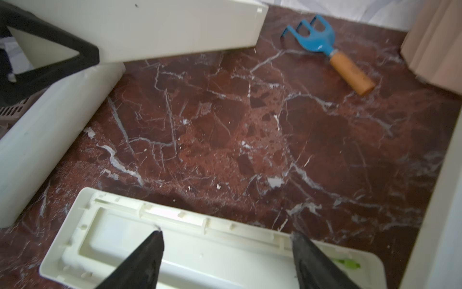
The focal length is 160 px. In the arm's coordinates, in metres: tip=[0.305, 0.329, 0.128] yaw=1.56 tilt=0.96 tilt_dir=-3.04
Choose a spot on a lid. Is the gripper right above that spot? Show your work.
Lid: pixel (220, 253)
Going straight down, the gripper lands at: (240, 238)
Gap right in the picture ≈ -0.025 m
Gap up in the picture ≈ -0.015 m
Picture right, in the arm's axes = (cos(yaw), sin(yaw)) = (cos(1.56), sin(1.56)) = (0.011, 1.000)
Picture up, in the arm's axes = (-sin(yaw), cos(yaw)) = (-1.000, 0.011)
Move = gap right × picture right + gap up × picture up = -0.025 × (0.011, 1.000) + (-0.015) × (-1.000, 0.011) = (0.015, -0.025) m
Target = tip + move = (0.305, 0.329) + (0.015, -0.025) = (0.320, 0.304) m
Length of the move = √(0.015² + (-0.025)²) = 0.029 m
Lined up (within 0.02 m)? 0.029 ≥ 0.02, so no
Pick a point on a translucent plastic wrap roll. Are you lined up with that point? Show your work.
Translucent plastic wrap roll: pixel (36, 142)
Going straight down, the gripper lands at: (240, 238)
Gap right in the picture ≈ -0.293 m
Gap up in the picture ≈ 0.113 m
Picture right, in the arm's axes = (cos(yaw), sin(yaw)) = (cos(1.56), sin(1.56)) = (0.011, 1.000)
Picture up, in the arm's axes = (-sin(yaw), cos(yaw)) = (-1.000, 0.011)
Move = gap right × picture right + gap up × picture up = -0.293 × (0.011, 1.000) + 0.113 × (-1.000, 0.011) = (-0.116, -0.292) m
Target = tip + move = (0.305, 0.329) + (-0.116, -0.292) = (0.189, 0.037) m
Length of the move = √((-0.116)² + (-0.292)²) = 0.314 m
Lined up (within 0.02 m)? 0.314 ≥ 0.02, so no
